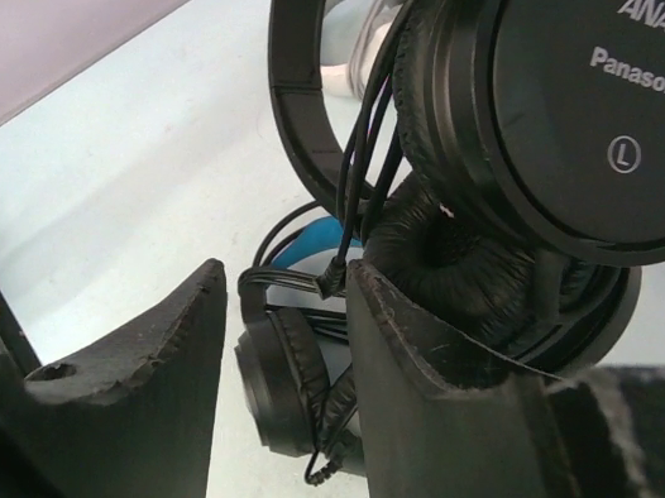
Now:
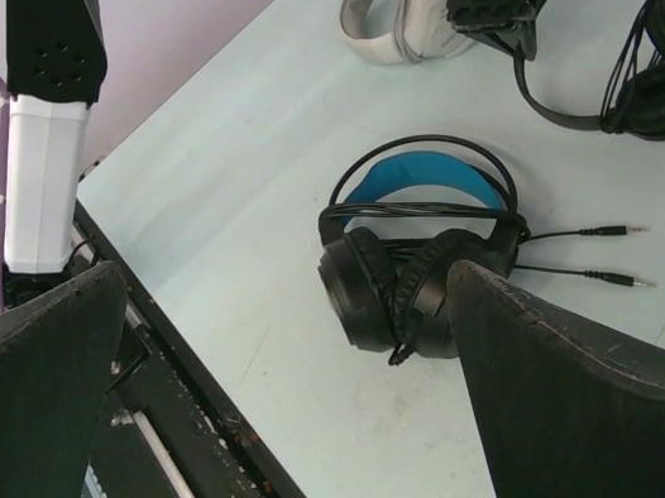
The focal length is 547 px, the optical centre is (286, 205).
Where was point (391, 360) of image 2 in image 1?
[306, 469]
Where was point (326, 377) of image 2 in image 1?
[227, 466]
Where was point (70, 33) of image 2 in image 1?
moved
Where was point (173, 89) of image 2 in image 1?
[78, 66]
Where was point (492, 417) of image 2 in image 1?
on the gripper
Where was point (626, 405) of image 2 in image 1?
on the gripper
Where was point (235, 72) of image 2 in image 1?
[156, 66]
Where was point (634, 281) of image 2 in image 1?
hidden
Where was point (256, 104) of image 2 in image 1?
[176, 110]
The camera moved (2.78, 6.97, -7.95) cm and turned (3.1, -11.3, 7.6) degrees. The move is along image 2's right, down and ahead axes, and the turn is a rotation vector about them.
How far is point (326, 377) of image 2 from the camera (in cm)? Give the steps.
Same point in image 1: (227, 466)
Lens distortion: small
With the camera's turn undone = (227, 466) rotated by (-3.1, 11.3, -7.6) degrees = (373, 503)
Disparity in y = 503 - 377 = 126 px
Pixels from centre = 503 - 205 = 298 px
Depth = (focal length * move down - pixels from centre * move ahead) / disparity = (547 * 6.97 - 298 * (-7.95)) / 126 = (3812.59 - (-2369.1)) / 126 = 6181.69 / 126 = 49.1 cm
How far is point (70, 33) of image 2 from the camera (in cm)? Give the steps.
Same point in image 1: it moved, so can't triangulate
Depth ≈ 34.5 cm
